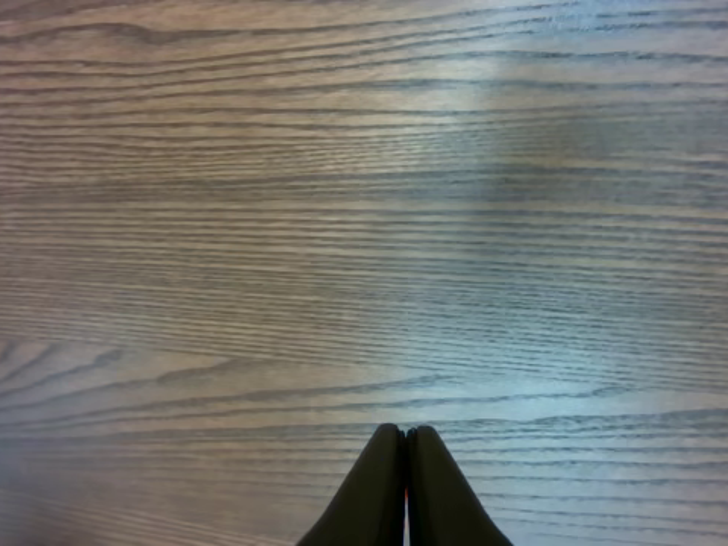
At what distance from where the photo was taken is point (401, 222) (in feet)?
0.663

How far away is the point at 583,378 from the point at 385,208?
0.356ft

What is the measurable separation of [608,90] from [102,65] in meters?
0.210

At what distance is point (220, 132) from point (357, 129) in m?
0.062

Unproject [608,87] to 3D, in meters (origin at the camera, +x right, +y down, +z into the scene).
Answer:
(0.084, -0.064, 0.161)

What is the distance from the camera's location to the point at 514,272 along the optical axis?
7.60 inches

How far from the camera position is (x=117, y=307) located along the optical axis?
0.890 ft

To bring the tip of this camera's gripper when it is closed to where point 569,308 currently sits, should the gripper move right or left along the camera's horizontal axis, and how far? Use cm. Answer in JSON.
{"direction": "right", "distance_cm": 7.5}

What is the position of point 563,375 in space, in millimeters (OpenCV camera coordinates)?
(84, 43, 201)

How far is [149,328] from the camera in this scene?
269 millimetres

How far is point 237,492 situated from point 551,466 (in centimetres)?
17.9

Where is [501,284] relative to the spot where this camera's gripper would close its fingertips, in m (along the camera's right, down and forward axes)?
(0.049, -0.030, 0.102)

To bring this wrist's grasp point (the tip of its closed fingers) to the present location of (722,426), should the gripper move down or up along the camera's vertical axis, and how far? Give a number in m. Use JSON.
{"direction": "down", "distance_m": 0.028}

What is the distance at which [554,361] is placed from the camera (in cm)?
20.0

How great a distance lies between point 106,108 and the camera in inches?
9.09

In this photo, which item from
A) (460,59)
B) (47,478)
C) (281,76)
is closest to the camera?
(460,59)

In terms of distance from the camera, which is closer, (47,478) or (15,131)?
(15,131)

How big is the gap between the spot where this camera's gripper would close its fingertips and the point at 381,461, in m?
0.021

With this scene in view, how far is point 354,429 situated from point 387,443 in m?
0.174

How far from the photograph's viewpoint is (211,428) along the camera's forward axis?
0.280 meters

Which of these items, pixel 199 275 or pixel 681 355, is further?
pixel 199 275

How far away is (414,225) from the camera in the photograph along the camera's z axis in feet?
0.658

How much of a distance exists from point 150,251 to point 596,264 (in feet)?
0.674

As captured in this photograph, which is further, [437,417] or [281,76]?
[437,417]

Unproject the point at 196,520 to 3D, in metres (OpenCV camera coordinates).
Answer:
(-0.103, 0.154, 0.313)

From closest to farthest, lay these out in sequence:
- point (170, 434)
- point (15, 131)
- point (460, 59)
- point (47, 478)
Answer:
point (460, 59)
point (15, 131)
point (170, 434)
point (47, 478)

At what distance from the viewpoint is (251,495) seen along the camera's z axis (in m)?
0.289
